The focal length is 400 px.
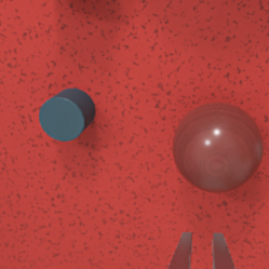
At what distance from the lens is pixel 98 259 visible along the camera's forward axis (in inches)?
13.01

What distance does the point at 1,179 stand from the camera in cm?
32.1

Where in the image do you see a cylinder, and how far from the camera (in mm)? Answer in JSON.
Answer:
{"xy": [67, 115], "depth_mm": 263}

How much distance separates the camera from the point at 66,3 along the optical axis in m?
0.265

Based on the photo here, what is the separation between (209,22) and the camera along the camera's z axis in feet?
0.818

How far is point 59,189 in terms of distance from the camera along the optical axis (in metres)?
0.314

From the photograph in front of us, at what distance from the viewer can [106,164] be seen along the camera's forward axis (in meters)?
0.299

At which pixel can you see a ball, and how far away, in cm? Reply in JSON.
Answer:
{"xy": [217, 147], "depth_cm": 21.9}

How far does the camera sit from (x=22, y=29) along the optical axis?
0.277m

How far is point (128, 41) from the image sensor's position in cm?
26.5
